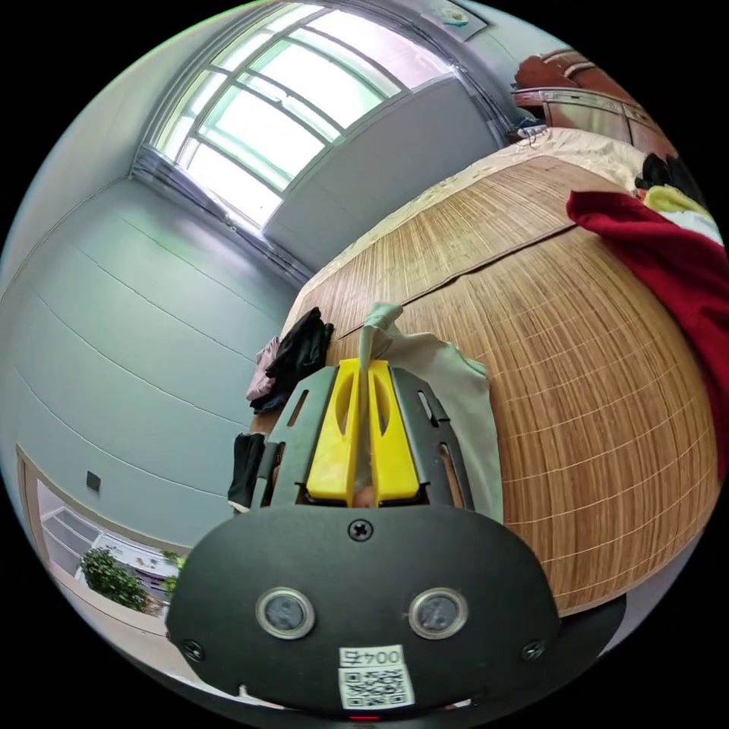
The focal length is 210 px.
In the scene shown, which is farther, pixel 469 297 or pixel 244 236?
pixel 244 236

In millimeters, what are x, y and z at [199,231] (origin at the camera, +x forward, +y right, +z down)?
(1702, -1988, -1621)

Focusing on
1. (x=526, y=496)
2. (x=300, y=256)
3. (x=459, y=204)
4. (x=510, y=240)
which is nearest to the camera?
(x=526, y=496)

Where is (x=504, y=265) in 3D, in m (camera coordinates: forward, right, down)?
(0.488, 0.394, -0.298)

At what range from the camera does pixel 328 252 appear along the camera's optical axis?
7.745ft

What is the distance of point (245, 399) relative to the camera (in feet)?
6.00

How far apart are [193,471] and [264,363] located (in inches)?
47.29

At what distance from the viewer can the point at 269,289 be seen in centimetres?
242.9

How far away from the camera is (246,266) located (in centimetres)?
220.8

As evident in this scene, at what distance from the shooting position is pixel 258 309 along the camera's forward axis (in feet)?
7.34

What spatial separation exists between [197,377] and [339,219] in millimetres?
2160

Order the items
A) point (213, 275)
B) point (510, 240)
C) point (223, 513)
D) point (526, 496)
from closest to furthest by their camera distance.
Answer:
point (526, 496) < point (510, 240) < point (223, 513) < point (213, 275)

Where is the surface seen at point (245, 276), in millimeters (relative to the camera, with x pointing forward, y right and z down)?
(2178, -1477, -1122)

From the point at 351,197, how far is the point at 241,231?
1.40 m

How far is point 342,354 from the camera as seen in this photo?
0.82m

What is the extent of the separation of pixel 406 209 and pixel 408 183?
87.1cm

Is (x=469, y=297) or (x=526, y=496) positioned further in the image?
(x=469, y=297)

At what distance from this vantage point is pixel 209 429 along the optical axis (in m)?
1.47

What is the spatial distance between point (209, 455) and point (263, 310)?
1.69 m

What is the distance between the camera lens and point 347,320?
925mm

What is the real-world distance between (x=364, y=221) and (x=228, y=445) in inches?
102.70

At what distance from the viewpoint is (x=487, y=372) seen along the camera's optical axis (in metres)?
0.40

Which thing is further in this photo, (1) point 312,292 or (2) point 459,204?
(1) point 312,292
